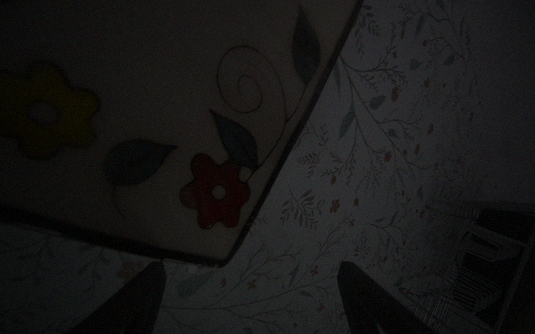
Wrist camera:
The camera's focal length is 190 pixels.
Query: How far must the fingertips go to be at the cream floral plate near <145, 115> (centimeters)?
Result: 9.0
